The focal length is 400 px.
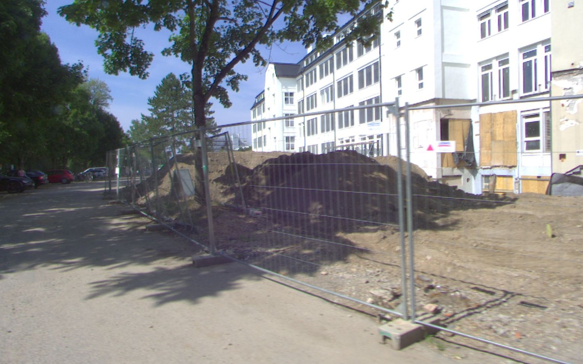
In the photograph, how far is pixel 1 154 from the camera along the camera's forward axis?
32738 millimetres

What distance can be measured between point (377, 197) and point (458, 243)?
14.3 feet

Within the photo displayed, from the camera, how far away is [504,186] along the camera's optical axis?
94.0ft

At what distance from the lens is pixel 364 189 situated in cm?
1178

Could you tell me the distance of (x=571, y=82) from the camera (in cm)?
1820

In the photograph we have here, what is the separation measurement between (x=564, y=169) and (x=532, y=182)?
834cm

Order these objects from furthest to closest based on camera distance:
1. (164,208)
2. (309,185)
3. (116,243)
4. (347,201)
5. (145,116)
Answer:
(145,116)
(309,185)
(347,201)
(164,208)
(116,243)

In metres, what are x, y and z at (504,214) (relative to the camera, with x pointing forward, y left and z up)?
(11.01, -6.00, -0.86)

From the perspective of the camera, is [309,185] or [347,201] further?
[309,185]

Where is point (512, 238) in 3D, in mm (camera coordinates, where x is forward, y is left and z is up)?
(7597, -4306, -1048)

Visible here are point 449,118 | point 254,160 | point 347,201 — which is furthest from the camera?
point 449,118

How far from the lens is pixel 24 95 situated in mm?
17652

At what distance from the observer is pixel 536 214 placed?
10652mm

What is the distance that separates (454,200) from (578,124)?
841cm

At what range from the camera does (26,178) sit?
2566cm

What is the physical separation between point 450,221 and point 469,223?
1076 mm

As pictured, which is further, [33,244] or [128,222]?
[128,222]

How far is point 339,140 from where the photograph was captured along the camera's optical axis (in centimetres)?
5632

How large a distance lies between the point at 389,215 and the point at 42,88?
56.3 ft

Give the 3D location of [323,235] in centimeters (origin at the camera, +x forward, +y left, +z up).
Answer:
(774, -63, -100)

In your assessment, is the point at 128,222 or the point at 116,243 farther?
the point at 128,222

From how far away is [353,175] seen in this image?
1219cm

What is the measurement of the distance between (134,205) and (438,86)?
2416 cm
